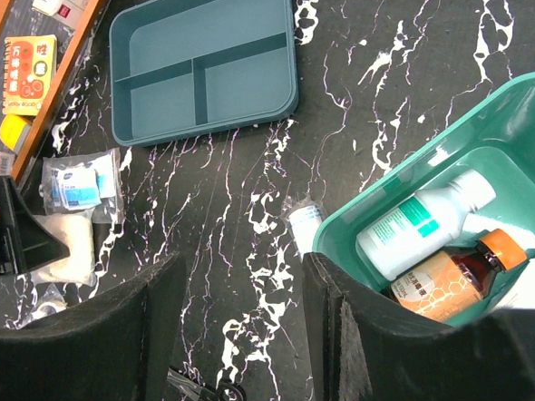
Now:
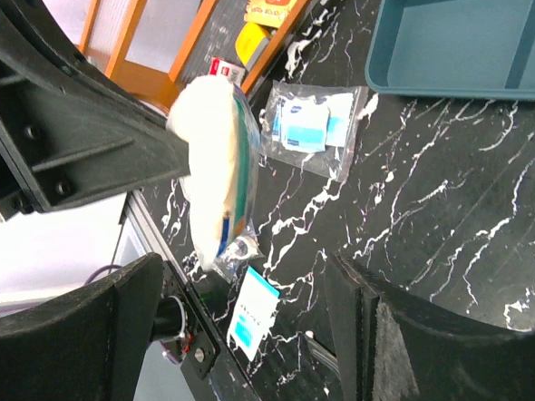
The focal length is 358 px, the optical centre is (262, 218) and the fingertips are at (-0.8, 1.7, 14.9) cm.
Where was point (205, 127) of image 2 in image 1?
out of view
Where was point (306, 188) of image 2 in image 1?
[96, 236]
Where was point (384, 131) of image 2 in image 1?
[142, 173]
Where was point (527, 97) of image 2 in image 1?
[214, 127]
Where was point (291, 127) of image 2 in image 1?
[68, 191]
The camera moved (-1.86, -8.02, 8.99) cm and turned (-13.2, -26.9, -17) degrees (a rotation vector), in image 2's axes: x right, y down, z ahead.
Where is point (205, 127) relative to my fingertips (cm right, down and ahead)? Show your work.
Same point in image 1: out of view, so can't triangulate
Depth by eye ≈ 15.1 cm
Right of the camera = (x - centre x) × depth / focal length = (205 - 262) × 15.1 / 358 = -2.4 cm
Down from the camera = (y - centre y) × depth / focal length = (127 - 218) × 15.1 / 358 = -3.8 cm
Offset = (right, down, depth) - fingertips = (-2.4, -3.8, 15.1) - (-0.8, 1.7, 14.9) = (-1.6, -5.5, 0.2) cm
Between the fingers? no
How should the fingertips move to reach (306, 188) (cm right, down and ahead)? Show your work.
Same point in image 1: (96, 236)
Lens distortion: small
Without the rotation = (96, 236) rotated by (13.2, 26.9, 17) degrees = (285, 132)
Disparity in y = 132 - 188 = -56 px
Pixels from centre = 132 - 218 = -86 px
Depth = (focal length × move down - pixels from centre × move ahead) / disparity = (358 × (-8.02) - (-86) × 8.99) / (-56) = (-2871.16 - (-773.14)) / (-56) = -2098.02 / (-56) = 37.5 cm
Right of the camera = (x - centre x) × depth / focal length = (306 - 262) × 37.5 / 358 = 4.6 cm
Down from the camera = (y - centre y) × depth / focal length = (188 - 218) × 37.5 / 358 = -3.1 cm
Offset = (right, down, depth) - fingertips = (4.6, -3.1, 37.5) - (-0.8, 1.7, 14.9) = (5.4, -4.8, 22.6) cm
Between the fingers? no
